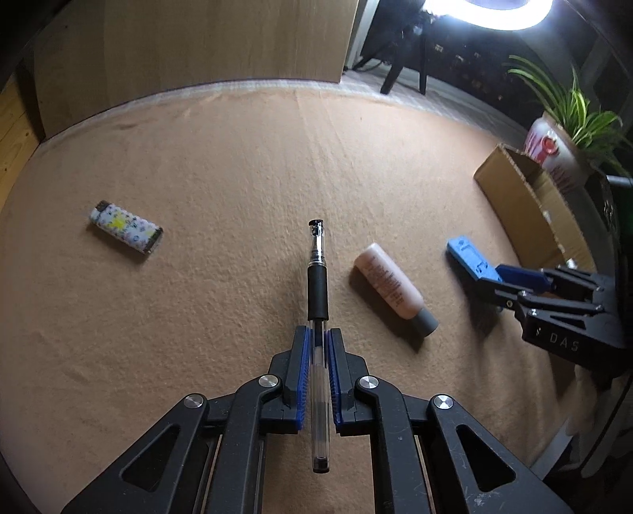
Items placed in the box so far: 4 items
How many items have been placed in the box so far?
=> 4 items
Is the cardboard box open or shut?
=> Open
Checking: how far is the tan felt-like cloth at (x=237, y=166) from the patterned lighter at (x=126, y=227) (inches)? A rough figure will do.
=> 4 inches.
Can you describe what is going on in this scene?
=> A black gripper holds a clear pen with a black grip above a surface covered in tan cloth. A patterned lighter and a pink bottle lie on the cloth, while a second gripper at the right holds a blue item near a cardboard box. A potted plant and a bright ring-shaped light are in the background.
